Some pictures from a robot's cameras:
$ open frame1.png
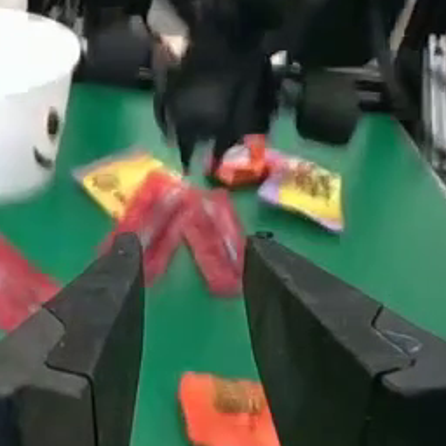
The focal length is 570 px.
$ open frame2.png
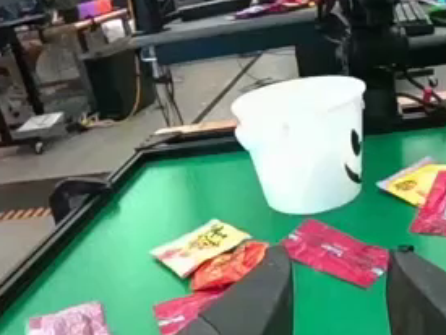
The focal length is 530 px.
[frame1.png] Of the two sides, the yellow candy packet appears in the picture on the right.
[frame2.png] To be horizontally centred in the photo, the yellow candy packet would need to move left.
